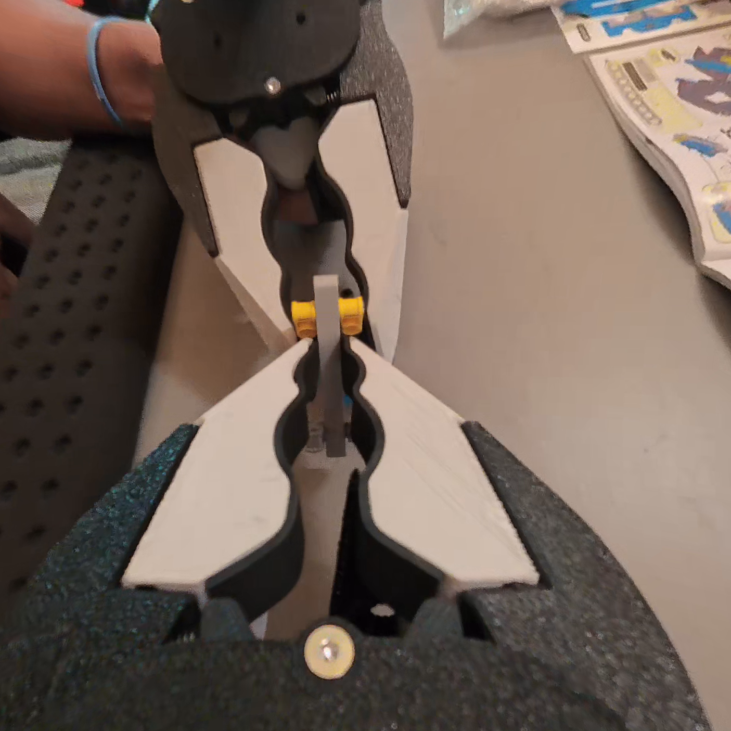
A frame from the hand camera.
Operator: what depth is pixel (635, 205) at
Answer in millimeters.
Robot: From the lens, pixel (635, 205) is about 256 mm away.
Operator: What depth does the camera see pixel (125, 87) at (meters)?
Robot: The estimated depth of pixel (125, 87) from the camera is 0.261 m.
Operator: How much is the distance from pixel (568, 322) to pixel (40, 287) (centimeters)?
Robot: Pixel (40, 287) lies at a distance from pixel (568, 322) of about 30.7 cm.
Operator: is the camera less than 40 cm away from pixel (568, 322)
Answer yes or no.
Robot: Yes
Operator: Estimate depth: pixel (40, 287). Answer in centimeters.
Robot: Along the camera's viewing axis, pixel (40, 287) is 24.6 cm out.
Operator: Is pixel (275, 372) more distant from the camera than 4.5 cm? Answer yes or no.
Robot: Yes
